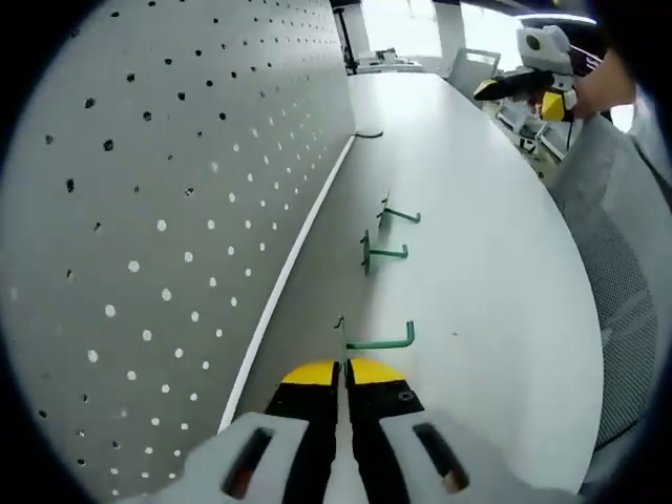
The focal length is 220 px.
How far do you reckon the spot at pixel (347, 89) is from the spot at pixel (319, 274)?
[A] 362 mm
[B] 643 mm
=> [A] 362 mm
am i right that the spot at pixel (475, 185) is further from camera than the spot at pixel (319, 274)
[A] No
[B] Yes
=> [B] Yes
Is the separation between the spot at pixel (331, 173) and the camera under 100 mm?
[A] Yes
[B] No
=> [B] No
